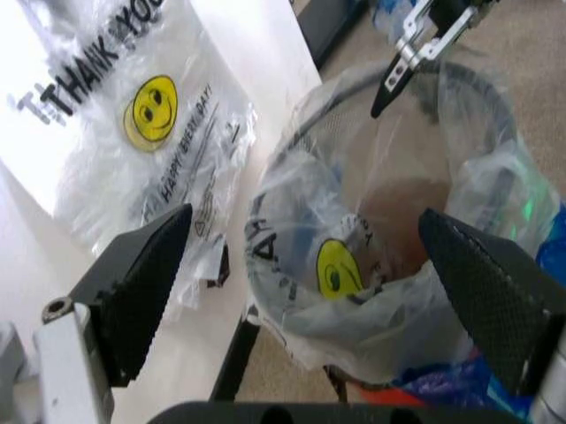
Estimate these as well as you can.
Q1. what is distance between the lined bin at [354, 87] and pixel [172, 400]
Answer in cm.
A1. 42.5 centimetres

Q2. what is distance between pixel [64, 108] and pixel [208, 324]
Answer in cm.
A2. 31.4 centimetres

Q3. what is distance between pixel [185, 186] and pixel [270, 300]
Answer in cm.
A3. 24.6 centimetres

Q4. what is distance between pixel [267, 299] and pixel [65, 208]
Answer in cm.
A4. 24.7 centimetres

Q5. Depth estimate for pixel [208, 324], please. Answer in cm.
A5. 49.5 centimetres

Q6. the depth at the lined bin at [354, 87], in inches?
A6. 12.3 inches

